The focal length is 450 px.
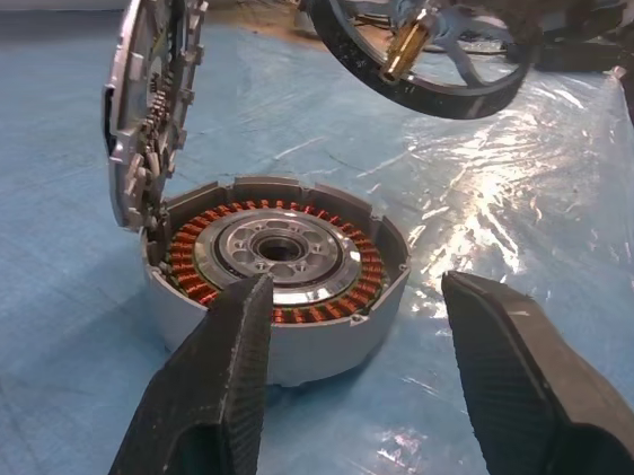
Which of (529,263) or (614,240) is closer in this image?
(529,263)

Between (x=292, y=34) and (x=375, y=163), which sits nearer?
(x=375, y=163)

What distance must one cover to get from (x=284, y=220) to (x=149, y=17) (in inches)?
3.45

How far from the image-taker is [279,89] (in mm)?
425

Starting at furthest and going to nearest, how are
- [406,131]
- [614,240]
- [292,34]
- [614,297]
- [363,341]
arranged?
1. [292,34]
2. [406,131]
3. [614,240]
4. [614,297]
5. [363,341]

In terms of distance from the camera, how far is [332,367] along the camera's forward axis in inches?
5.31

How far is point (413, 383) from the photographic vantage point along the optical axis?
15.3cm

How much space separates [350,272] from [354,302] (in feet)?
0.046

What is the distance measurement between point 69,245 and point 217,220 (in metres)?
0.075

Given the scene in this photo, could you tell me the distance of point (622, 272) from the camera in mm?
234

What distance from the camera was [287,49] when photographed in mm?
588

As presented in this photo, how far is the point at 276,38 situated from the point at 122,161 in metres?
0.598

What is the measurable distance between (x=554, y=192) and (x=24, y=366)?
31.6 cm

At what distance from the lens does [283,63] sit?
513 millimetres

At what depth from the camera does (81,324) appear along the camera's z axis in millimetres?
155

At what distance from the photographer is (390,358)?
0.162 m

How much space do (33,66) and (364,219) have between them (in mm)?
389

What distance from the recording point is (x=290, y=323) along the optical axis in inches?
5.13

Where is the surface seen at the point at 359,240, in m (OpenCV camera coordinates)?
(0.016, 0.001, 0.174)

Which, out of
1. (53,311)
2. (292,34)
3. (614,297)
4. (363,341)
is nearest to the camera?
(363,341)

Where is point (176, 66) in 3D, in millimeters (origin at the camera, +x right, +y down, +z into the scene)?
(-49, -60, 155)

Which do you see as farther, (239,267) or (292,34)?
(292,34)

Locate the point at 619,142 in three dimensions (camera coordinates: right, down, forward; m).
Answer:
(0.290, -0.091, 0.429)
